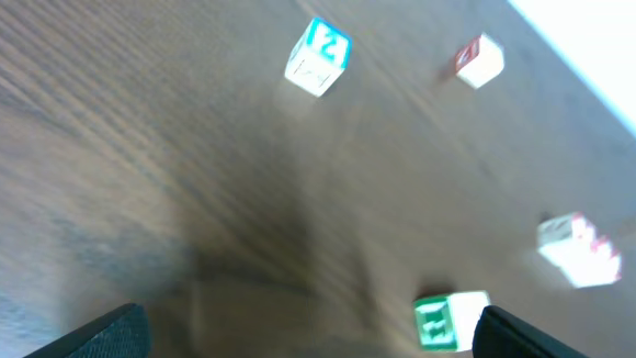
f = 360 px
<question>In a horizontally flipped copy of this photo, is the pale cube at (319,56) to the left or right of the red-and-white block at (582,253)?
a. right
b. left</question>
<answer>a.</answer>
<question>Suppose a coordinate system puts the red-and-white block at (582,253) at a lower x than the pale cube at (319,56). Toward which image side, right or left, does x increase?
a. right
b. left</question>
<answer>b.</answer>
